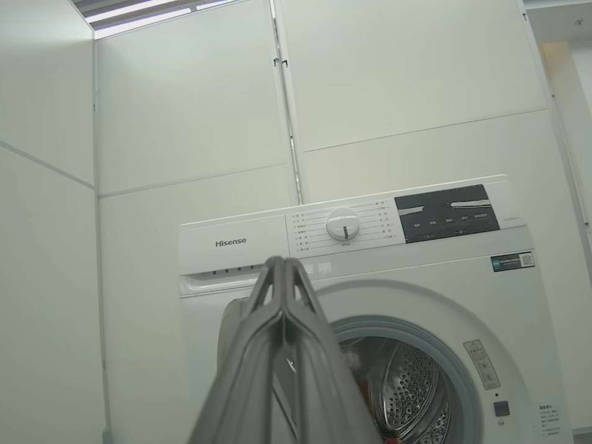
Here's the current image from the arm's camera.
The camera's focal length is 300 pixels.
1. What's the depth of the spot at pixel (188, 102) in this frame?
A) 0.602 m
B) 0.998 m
B
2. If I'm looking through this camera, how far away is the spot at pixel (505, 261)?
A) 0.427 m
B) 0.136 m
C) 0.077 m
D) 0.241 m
A
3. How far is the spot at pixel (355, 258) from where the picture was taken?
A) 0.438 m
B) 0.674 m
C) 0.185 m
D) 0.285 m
A
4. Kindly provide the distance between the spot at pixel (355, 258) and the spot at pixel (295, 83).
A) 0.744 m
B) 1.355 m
A
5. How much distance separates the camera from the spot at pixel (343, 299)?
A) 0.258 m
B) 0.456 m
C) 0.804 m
B
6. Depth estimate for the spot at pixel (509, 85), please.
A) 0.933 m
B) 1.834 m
A
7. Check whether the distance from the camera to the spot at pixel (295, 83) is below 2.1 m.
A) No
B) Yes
B
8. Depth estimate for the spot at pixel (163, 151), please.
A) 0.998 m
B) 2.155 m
A
